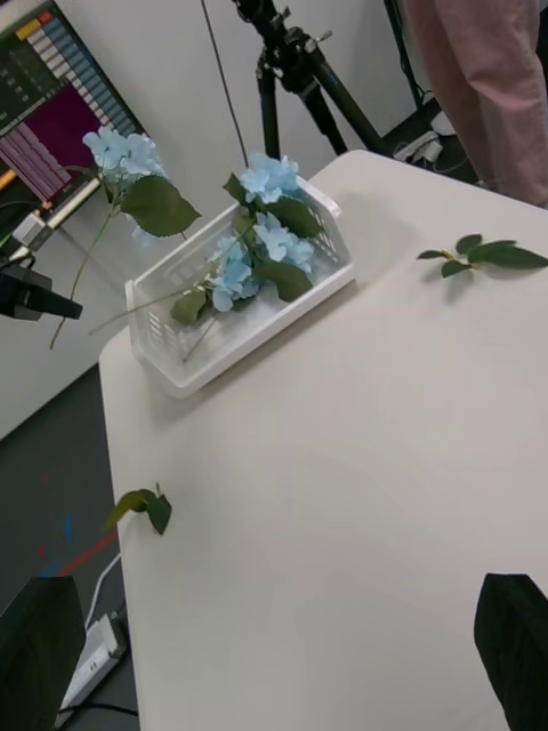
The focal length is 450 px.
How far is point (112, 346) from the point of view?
1.00 metres

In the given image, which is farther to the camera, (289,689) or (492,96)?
(492,96)

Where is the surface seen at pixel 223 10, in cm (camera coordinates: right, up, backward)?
(-19.2, 151.9, -189.0)

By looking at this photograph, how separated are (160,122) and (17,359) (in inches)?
56.35

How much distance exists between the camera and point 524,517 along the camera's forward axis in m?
0.38

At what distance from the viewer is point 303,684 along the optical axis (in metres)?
0.40

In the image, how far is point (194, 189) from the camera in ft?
7.40

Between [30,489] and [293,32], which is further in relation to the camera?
[30,489]

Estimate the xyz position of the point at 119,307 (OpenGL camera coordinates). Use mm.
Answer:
(-815, 325, -2455)

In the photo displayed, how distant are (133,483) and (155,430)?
0.305ft

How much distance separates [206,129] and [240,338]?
1773 millimetres

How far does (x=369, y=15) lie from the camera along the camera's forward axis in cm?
214.0

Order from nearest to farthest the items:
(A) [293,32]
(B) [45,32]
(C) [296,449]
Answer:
(C) [296,449], (A) [293,32], (B) [45,32]

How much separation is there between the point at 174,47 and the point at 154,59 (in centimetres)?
9.9

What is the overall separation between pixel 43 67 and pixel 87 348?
1351 mm

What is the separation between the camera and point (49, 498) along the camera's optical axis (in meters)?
2.08

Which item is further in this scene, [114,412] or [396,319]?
[114,412]

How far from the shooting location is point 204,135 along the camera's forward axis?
213.1 centimetres

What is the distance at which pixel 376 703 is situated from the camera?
0.36 m

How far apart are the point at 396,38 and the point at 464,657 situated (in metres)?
2.67

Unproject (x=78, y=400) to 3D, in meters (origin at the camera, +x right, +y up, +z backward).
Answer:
(-1.060, -0.186, -2.496)

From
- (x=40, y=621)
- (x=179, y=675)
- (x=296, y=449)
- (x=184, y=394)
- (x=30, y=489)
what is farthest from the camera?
(x=30, y=489)

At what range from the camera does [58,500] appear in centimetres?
203.3
